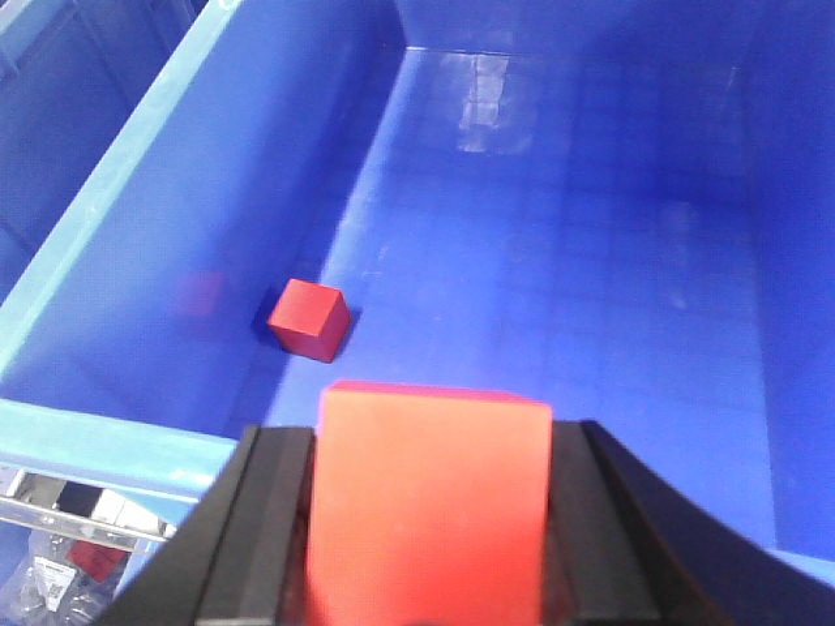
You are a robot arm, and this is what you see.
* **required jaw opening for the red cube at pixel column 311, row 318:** 4.7cm.
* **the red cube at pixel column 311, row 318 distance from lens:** 39.6cm.
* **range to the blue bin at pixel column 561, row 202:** 48.1cm.
